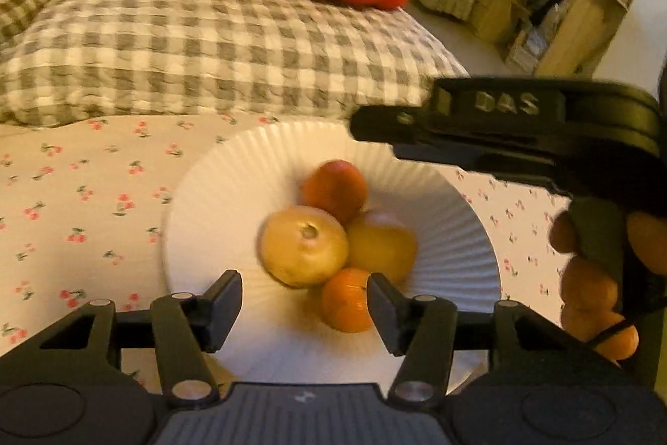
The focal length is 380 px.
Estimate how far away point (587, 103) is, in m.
0.091
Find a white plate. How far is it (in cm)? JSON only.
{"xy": [252, 177], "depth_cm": 25.1}
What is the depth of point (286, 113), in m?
0.342
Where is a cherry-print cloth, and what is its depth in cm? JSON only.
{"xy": [57, 215], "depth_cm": 22.4}
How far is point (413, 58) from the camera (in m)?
0.388
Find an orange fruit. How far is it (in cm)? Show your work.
Pixel: (336, 188)
Edges: (310, 175), (365, 203)
Size in pixels = sqrt((365 - 310)^2 + (203 - 175)^2) = 62 px
Physical size ≈ 4.0 cm
Distance = focal length * physical size / size in pixels = 380 * 4.0 / 62 = 24.5 cm
